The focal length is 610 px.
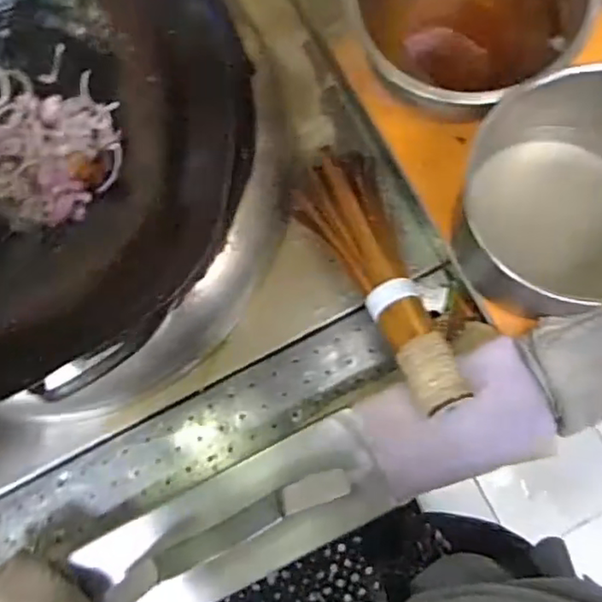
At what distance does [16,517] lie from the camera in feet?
1.97

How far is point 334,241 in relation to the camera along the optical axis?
1.934 ft

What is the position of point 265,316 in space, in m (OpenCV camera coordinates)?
(-0.036, 0.018, 0.634)

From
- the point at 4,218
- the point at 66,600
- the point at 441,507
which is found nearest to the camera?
the point at 66,600

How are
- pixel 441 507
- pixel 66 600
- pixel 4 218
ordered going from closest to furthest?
pixel 66 600
pixel 4 218
pixel 441 507

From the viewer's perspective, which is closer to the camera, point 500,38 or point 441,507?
point 500,38

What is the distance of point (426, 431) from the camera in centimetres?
52.8

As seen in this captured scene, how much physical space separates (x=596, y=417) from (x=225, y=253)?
0.36m

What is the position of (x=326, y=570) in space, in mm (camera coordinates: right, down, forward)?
(24, 251, 551)

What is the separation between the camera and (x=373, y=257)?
57.4cm

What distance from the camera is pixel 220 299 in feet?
1.94

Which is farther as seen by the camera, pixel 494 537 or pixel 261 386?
pixel 261 386

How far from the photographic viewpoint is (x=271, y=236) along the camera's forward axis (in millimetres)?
619

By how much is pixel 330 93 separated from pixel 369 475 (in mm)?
400

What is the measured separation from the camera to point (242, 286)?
1.974 ft

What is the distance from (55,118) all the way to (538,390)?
0.51 meters

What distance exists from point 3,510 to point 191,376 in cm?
23.0

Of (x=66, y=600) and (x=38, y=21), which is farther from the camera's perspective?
(x=38, y=21)

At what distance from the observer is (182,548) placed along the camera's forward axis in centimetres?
50.8

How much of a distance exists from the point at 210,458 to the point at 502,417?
286 mm

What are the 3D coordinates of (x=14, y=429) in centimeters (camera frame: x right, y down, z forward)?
(-29.6, 13.5, 62.6)

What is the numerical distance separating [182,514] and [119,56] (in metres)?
0.43

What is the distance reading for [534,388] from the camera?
54.1 centimetres
